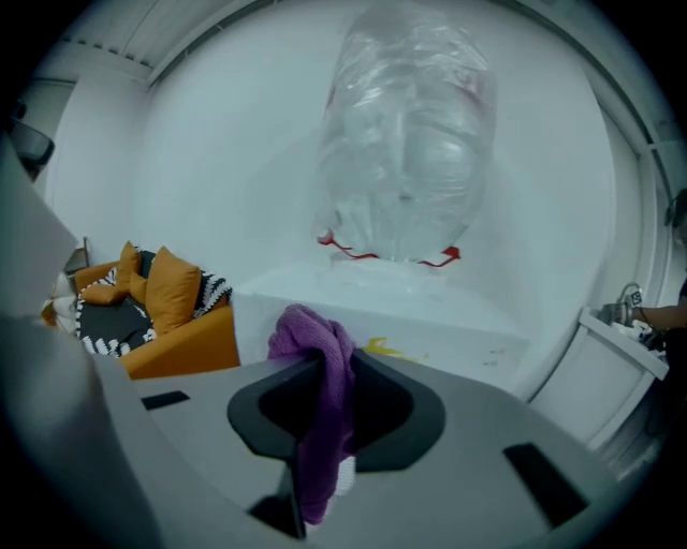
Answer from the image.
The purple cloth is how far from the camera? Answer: 0.098 m or so.
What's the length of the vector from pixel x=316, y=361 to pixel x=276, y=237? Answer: Estimated: 0.494 m.
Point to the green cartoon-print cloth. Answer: I can't tell, because I don't see any green cartoon-print cloth.
